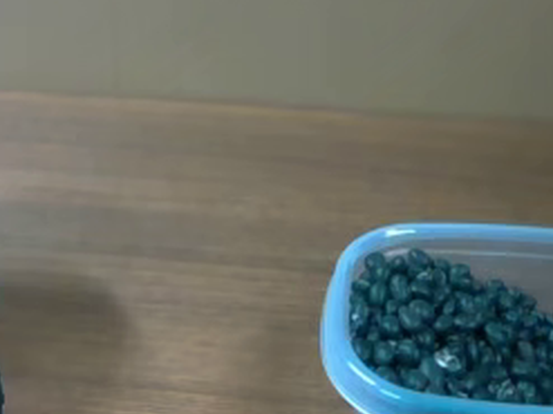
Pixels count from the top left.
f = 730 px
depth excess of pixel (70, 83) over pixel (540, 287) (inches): 13
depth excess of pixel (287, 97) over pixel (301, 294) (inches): 9
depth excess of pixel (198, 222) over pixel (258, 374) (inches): 5
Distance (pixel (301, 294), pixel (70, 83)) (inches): 14
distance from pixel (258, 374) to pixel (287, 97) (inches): 13
